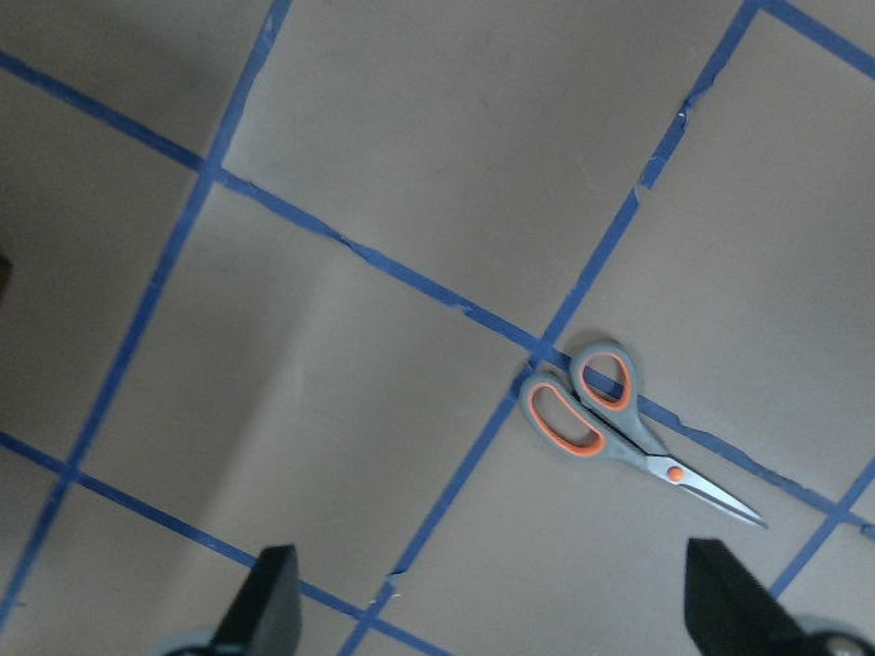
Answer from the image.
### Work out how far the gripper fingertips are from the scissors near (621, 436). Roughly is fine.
28 centimeters

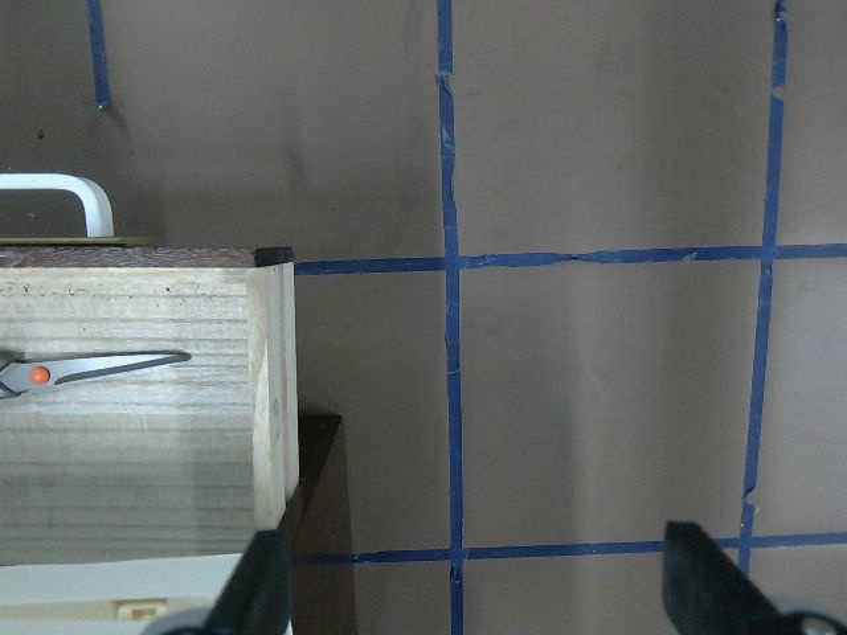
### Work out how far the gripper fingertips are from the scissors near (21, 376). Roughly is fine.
30 centimeters

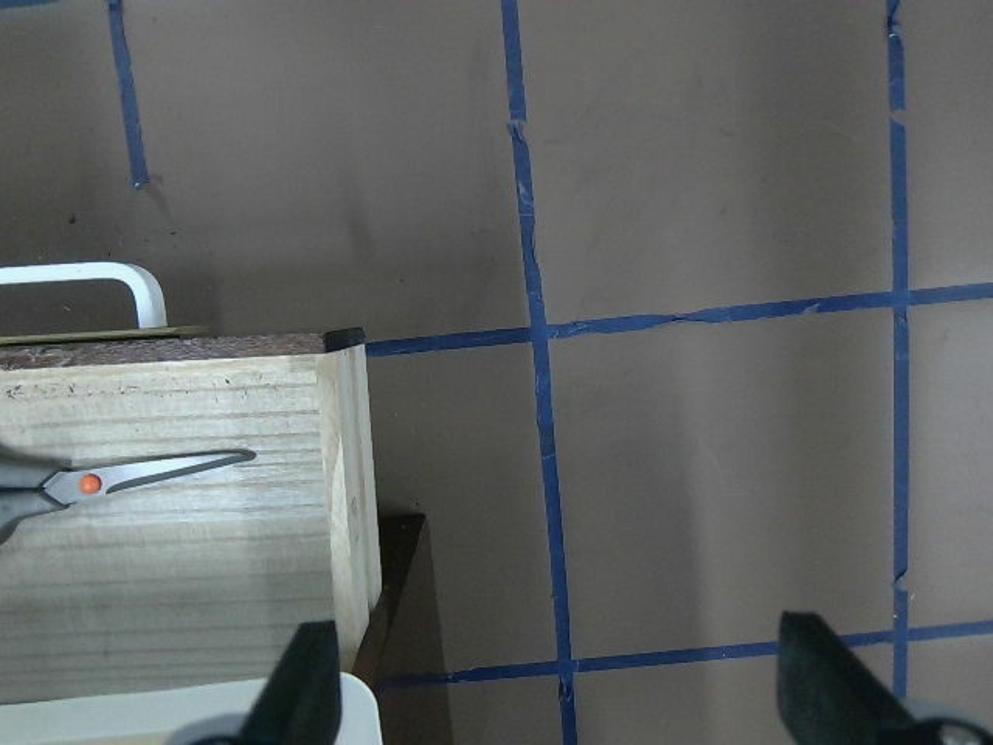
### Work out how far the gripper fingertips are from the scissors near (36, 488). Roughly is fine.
32 centimeters

